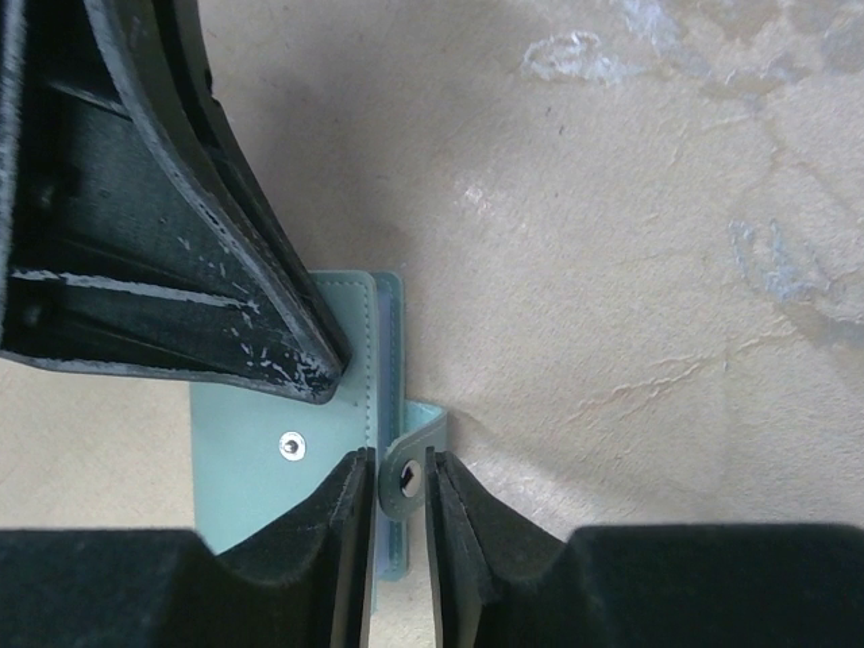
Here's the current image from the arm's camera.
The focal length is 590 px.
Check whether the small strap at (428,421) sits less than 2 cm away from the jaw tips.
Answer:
nope
